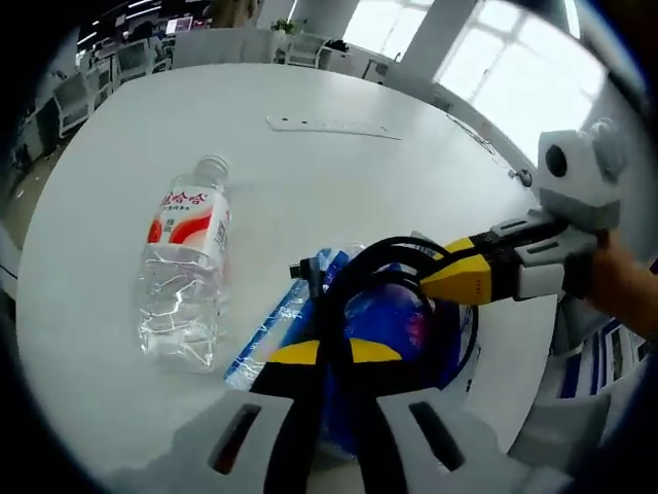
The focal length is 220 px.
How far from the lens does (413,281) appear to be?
5.59 inches

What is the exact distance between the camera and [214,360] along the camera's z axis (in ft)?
0.371

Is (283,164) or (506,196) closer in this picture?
(283,164)

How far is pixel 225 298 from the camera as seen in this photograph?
140mm

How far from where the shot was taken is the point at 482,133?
1300 millimetres

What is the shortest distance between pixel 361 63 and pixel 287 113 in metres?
3.367

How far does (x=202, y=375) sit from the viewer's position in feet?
0.341

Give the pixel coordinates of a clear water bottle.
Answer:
(186, 270)

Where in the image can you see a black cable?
(384, 249)

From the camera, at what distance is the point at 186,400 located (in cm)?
8.8

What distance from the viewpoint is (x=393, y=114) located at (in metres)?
0.544

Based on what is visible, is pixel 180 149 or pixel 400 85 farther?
pixel 400 85

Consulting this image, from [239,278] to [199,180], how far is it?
78 mm

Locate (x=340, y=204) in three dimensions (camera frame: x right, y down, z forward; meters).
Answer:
(0.006, -0.044, 0.234)

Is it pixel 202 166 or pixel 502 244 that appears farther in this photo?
pixel 202 166

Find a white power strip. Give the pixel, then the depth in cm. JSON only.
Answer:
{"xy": [334, 127], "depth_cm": 35.0}

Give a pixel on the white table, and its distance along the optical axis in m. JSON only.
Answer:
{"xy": [308, 186], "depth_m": 0.234}

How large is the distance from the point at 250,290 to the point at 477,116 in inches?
104.67

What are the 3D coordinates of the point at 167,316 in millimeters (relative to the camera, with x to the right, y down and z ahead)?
(-84, 36, 80)

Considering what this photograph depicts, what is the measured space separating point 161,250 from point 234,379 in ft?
0.300

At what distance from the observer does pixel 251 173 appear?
218 millimetres
